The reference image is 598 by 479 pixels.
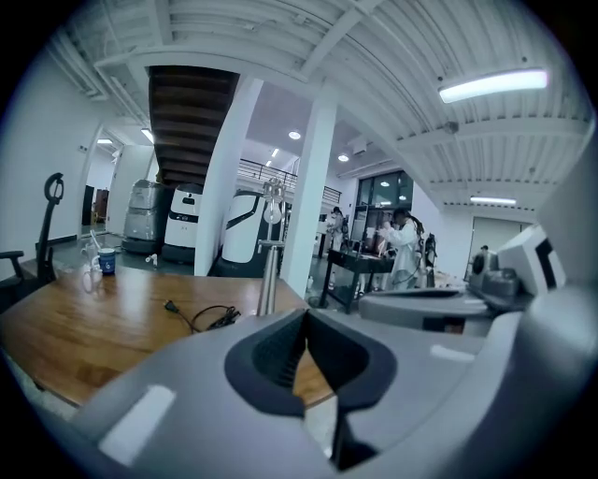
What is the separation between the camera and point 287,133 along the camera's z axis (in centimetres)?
463.5

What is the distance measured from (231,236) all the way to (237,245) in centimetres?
12.7

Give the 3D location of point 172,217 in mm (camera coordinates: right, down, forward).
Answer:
(-1601, -279, 1366)

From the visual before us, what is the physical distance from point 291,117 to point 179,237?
15.594ft

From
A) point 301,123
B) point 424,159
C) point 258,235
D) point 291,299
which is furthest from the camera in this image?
point 301,123

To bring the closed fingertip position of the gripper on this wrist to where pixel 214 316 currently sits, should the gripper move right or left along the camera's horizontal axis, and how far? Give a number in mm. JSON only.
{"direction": "left", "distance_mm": 247}

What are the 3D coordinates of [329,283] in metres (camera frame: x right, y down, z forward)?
(0.326, 0.530, 1.643)

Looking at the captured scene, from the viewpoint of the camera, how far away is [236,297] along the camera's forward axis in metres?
0.457

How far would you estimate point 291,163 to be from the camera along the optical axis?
6238mm

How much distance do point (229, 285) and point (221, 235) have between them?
194.8cm

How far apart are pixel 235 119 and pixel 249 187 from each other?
186.54 inches

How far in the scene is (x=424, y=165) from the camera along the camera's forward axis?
86.45 inches

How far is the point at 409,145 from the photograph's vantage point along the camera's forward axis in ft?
5.559

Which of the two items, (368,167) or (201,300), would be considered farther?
(368,167)

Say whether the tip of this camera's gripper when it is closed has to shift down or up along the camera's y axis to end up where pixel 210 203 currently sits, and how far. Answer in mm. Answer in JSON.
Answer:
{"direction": "up", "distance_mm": 366}

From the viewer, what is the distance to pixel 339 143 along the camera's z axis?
5254 millimetres

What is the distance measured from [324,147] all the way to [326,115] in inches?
15.67

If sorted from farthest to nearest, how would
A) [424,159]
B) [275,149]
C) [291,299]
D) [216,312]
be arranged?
[275,149], [424,159], [291,299], [216,312]

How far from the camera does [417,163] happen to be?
2.179m

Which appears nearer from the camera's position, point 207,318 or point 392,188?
point 207,318

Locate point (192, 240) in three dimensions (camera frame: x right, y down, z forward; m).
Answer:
(-1.376, 0.010, 1.499)

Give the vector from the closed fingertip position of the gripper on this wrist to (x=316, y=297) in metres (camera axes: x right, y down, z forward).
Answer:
(0.148, 0.593, 1.392)

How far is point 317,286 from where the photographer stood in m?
1.790

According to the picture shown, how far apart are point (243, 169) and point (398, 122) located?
5.753m

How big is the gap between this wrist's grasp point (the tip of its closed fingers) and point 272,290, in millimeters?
207

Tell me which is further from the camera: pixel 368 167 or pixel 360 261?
pixel 368 167

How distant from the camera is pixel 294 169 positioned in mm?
6389
